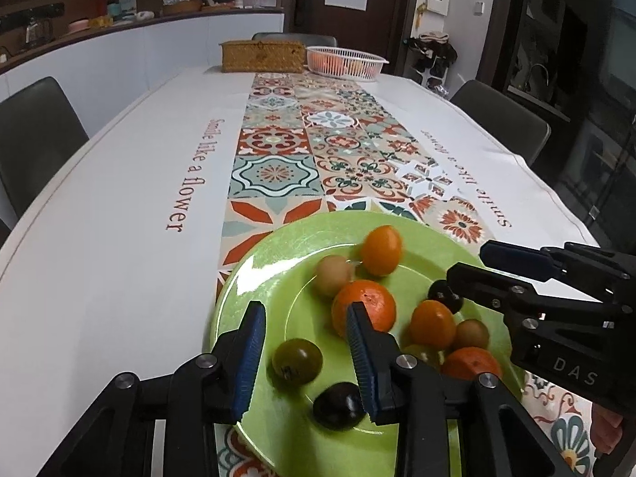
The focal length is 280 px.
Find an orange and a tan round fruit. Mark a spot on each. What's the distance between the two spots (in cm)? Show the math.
Orange: pixel (431, 319), depth ≈ 15.5 cm
Tan round fruit: pixel (333, 272), depth ≈ 17.8 cm
Offset across the image ≈ 6.6 cm
Depth offset = 17.8 − 15.5 = 2.3 cm
Total distance = √(offset across the image² + depth offset²) = √(6.6² + 2.3²) = 7.0 cm
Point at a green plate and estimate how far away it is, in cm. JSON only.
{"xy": [350, 466], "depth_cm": 10.5}
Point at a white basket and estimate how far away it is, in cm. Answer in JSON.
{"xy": [338, 62], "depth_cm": 68.4}
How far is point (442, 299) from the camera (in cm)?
17.5
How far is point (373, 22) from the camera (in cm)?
168.9
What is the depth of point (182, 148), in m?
0.346
